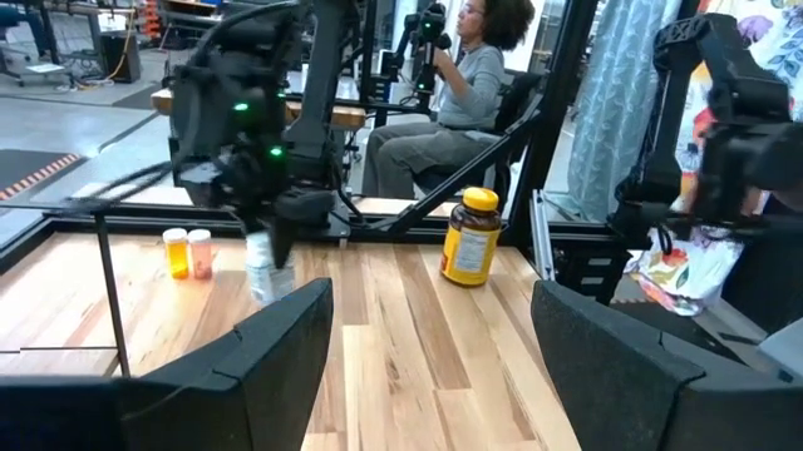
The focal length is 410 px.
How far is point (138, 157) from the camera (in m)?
3.010
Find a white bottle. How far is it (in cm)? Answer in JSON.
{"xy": [280, 283], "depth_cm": 44.1}
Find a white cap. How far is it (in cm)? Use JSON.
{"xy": [173, 236], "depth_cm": 51.6}
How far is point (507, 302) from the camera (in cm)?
57.2
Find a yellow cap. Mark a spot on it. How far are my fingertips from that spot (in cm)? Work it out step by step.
Where the fingertips would meet: at (441, 299), depth ~ 11.0 cm
Yellow cap: at (481, 199), depth ~ 55.1 cm
Ahead = object depth - fingertip depth = 55.1 - 11.0 = 44.1 cm
Right of the fingertips ~ 9.4 cm
Down from the fingertips ~ -5.8 cm
Total distance = sqrt(ahead**2 + right**2 + down**2) = sqrt(44.1**2 + 9.4**2 + (-5.8)**2) = 45.5 cm
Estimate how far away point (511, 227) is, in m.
0.710
